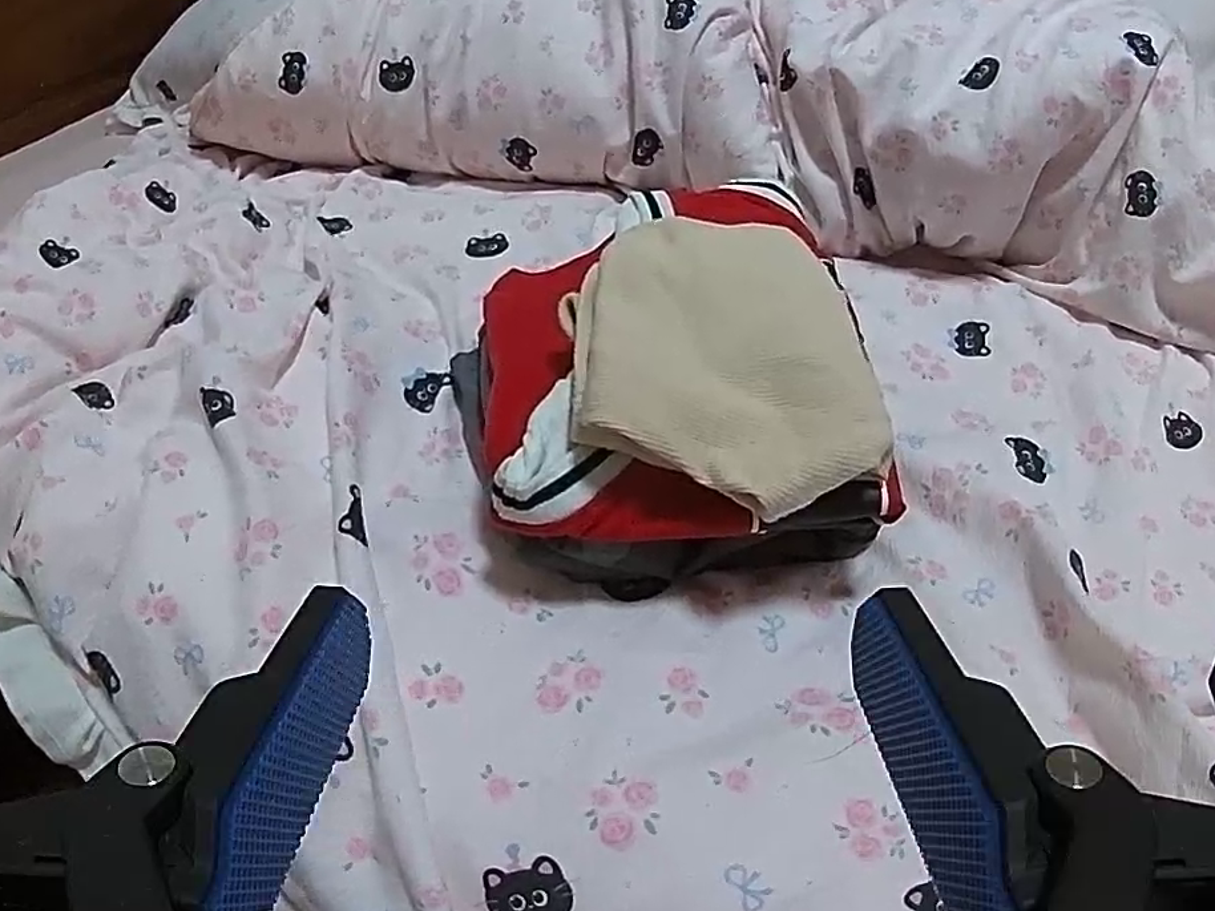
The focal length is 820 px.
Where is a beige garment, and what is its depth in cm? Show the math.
Location: (719, 358)
Edges: (575, 358), (875, 381)
Span in pixels = sqrt((875 - 575)**2 + (381 - 358)**2) = 301 px
Physical span ~ 12.4 cm
Distance from the camera = focal length * physical span / span in pixels = 820 * 12.4 / 301 = 33.8 cm
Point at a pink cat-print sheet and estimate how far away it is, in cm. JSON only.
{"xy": [609, 891], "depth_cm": 24.2}
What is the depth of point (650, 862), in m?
0.248
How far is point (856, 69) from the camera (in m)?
0.522
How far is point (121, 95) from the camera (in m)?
0.972
